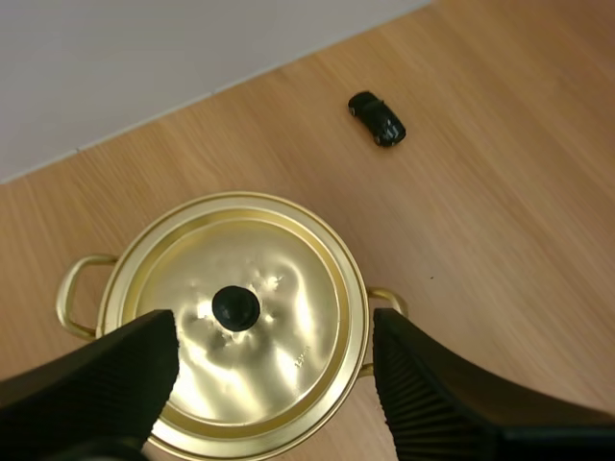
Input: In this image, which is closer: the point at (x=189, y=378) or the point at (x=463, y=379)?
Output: I'd say the point at (x=463, y=379).
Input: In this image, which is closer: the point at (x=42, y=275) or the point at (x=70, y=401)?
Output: I'd say the point at (x=70, y=401).
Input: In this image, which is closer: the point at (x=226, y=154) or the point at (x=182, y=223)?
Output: I'd say the point at (x=182, y=223).
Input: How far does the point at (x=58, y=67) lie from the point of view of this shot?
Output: 27.7 centimetres or so.
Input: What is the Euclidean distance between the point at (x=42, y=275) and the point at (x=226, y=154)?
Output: Straight line: 19.0 centimetres.
